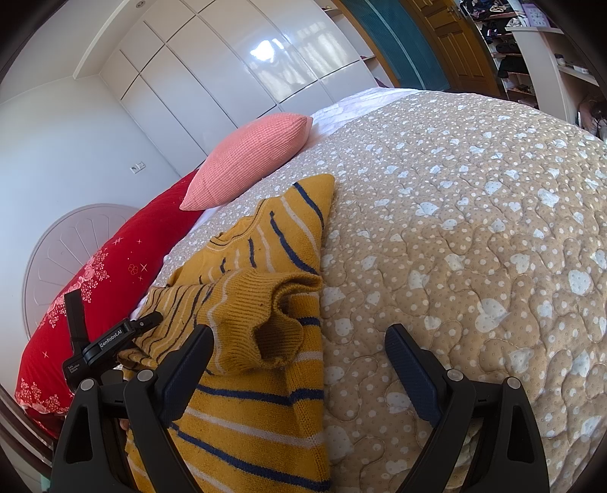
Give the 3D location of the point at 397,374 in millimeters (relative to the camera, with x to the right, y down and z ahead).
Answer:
(42, 49, 86)

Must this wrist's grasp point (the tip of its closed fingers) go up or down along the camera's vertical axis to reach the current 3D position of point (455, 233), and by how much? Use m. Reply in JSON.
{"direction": "up", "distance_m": 0.054}

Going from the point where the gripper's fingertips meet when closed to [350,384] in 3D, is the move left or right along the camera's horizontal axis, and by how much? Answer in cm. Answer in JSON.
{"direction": "right", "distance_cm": 2.4}

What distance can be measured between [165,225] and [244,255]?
2.058 feet

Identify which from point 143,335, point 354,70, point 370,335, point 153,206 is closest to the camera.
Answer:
point 370,335

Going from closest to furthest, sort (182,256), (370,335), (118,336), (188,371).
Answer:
(188,371) → (370,335) → (118,336) → (182,256)

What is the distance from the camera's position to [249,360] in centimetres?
11.1

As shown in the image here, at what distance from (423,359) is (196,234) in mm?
576

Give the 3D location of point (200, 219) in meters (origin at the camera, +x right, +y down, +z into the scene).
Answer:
(-0.396, -0.168, 0.865)

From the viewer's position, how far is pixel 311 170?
0.373 meters

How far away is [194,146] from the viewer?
1.992 m

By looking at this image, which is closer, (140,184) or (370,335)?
(370,335)

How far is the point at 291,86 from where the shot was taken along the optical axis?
1596 mm

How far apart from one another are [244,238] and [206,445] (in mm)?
252

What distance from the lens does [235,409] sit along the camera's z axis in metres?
0.113

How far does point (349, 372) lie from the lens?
4.26 inches

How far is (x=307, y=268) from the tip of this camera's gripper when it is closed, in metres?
0.044

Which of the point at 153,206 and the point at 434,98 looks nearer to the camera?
the point at 434,98

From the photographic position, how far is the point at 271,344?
0.115 m

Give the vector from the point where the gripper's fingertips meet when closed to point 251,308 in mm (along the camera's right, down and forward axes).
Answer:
(-26, -12, -13)

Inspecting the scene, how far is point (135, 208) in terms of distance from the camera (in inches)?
63.04

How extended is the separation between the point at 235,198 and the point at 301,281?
1.846ft

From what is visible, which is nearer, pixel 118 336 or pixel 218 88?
pixel 118 336

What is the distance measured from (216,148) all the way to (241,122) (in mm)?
1581

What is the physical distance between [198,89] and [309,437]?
8.026ft

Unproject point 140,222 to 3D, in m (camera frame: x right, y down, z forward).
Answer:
(-0.544, -0.135, 0.659)

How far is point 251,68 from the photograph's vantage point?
1478 mm
